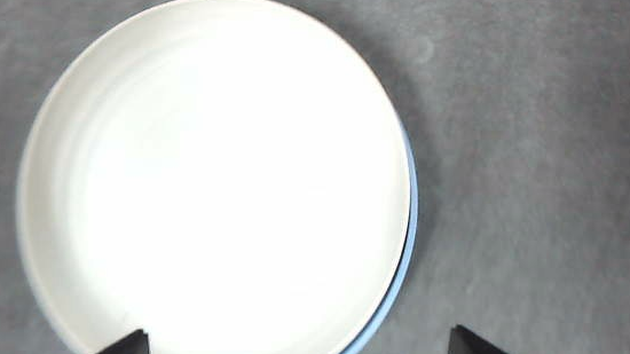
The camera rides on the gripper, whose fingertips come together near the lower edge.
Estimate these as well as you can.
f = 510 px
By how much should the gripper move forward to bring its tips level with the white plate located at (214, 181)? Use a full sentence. Along where the gripper points, the separation between its tips and the white plate is 179 millimeters.
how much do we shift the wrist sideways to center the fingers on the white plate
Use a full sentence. The lateral shift required before the jaws line up with the white plate is 49 millimeters left.
